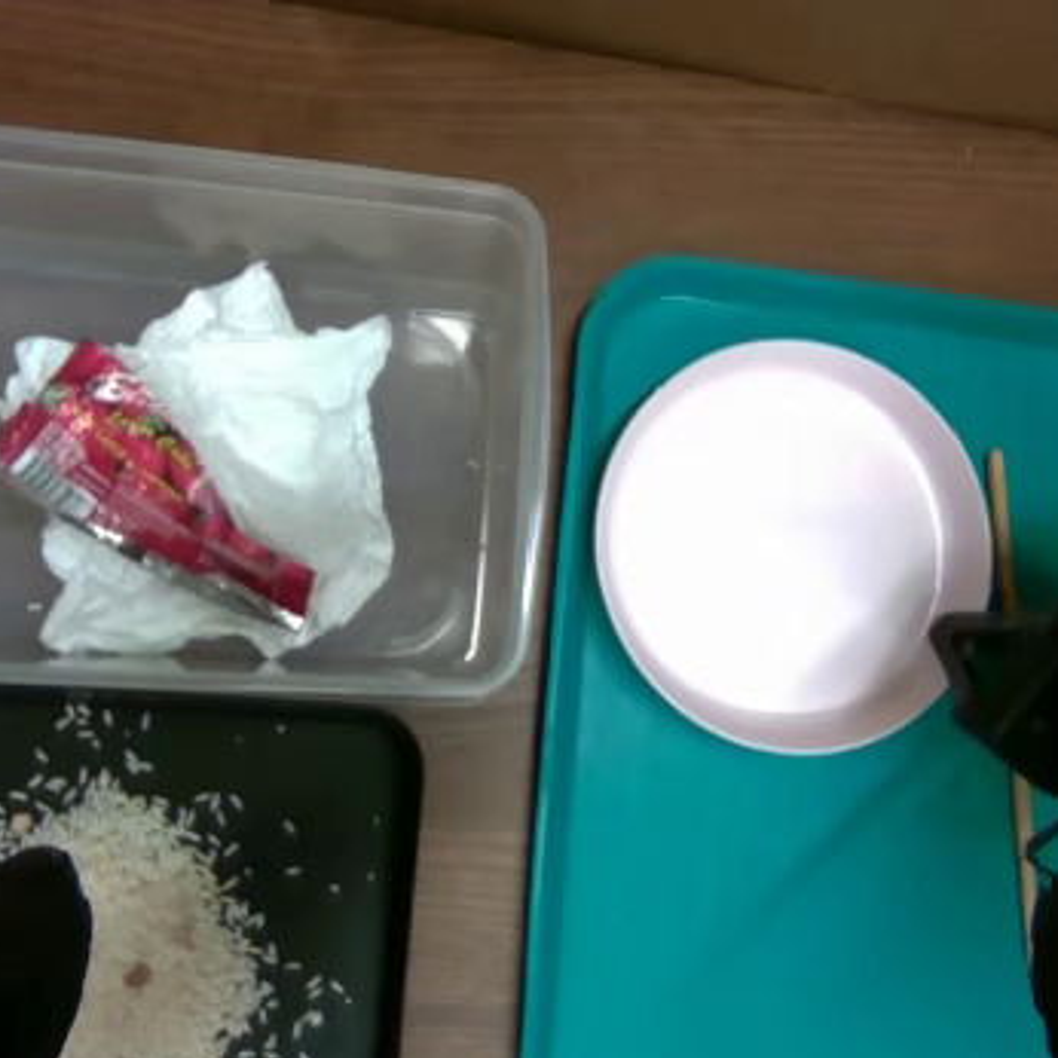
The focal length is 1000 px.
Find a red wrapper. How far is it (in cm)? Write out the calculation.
Position in the image: (90, 447)
Edges: (40, 397), (256, 614)
Apparent size = sqrt((256 - 40)^2 + (614 - 397)^2) = 306 px
True size: about 11.4 cm
Distance = focal length * true size / apparent size = 1000 * 11.4 / 306 = 37.3 cm
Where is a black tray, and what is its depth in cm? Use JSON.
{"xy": [322, 762], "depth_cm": 42.3}
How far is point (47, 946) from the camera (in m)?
0.088
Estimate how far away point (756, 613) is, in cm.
46.0
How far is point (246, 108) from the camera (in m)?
0.460
